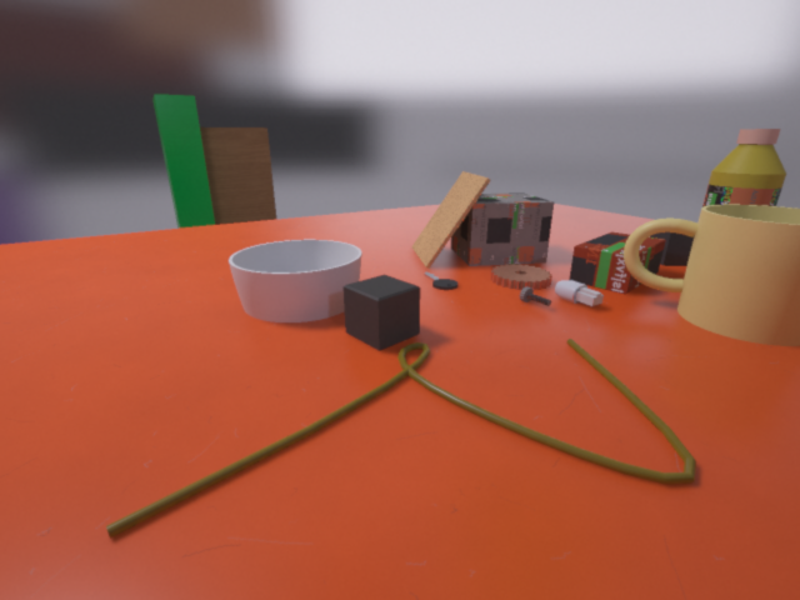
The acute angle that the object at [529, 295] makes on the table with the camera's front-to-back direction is 35 degrees.
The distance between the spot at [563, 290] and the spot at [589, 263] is 5.3 cm.
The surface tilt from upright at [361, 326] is 0 degrees.
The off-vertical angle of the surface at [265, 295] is 8 degrees.
